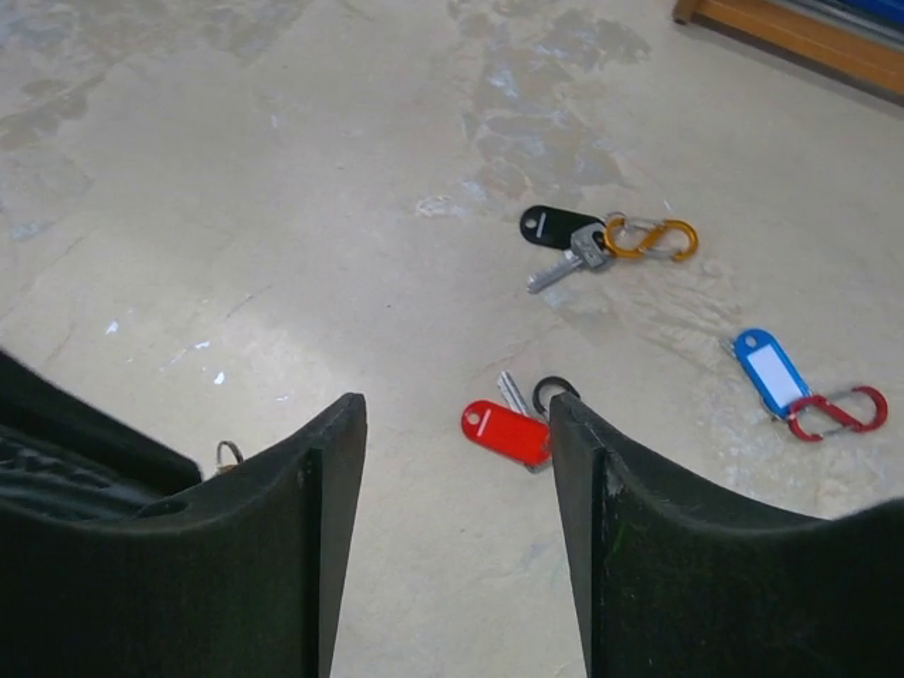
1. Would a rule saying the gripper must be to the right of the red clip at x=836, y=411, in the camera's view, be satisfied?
no
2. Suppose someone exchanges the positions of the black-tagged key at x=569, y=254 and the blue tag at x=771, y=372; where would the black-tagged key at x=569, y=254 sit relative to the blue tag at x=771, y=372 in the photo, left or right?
right
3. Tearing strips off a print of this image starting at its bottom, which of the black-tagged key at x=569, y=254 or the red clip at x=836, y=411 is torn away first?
the red clip
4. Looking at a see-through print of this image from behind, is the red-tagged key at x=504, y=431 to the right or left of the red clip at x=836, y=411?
right
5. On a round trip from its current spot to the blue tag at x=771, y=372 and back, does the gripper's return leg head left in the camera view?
yes
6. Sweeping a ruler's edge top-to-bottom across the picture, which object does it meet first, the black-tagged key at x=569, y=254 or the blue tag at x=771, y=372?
the black-tagged key
